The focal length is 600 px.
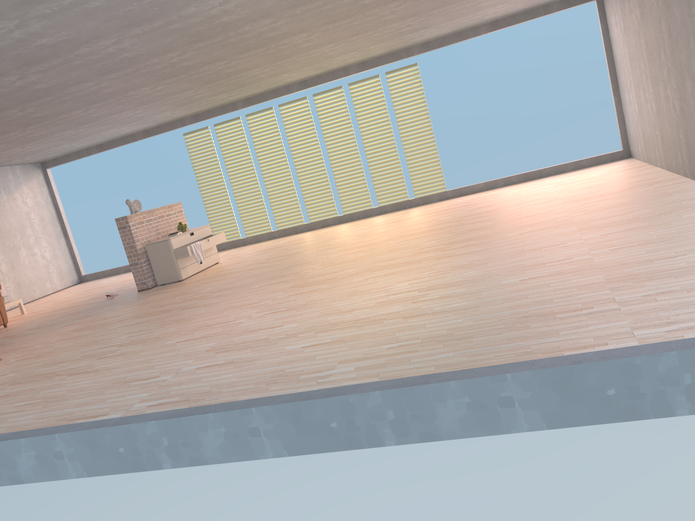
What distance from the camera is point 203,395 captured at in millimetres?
3273

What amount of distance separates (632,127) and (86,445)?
812 cm

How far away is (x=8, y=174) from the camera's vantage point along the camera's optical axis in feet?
36.0

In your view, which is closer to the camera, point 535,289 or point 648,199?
point 535,289

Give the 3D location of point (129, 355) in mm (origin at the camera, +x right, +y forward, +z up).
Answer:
(-1703, 4697, -739)

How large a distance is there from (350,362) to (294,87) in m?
7.76

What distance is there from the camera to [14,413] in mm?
3897

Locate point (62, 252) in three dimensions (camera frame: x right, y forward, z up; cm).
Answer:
(-561, 1184, 17)

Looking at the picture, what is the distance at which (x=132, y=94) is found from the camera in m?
7.47

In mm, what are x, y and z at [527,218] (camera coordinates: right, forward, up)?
(1841, 6150, 433)

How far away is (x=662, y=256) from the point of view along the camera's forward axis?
11.9 ft

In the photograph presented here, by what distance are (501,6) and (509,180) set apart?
264cm

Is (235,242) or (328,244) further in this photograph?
(235,242)

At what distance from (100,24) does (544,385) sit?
4152 millimetres

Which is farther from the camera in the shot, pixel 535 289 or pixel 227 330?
pixel 227 330

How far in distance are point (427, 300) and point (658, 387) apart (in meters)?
2.03

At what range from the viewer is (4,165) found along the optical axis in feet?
35.5

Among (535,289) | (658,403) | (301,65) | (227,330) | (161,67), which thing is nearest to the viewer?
(658,403)

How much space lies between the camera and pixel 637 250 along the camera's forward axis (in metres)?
3.89

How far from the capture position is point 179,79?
7.27 meters

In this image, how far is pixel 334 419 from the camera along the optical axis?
7.97 feet

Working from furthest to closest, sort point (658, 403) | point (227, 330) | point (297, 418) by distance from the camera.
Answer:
point (227, 330) > point (297, 418) > point (658, 403)

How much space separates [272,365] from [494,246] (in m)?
2.51
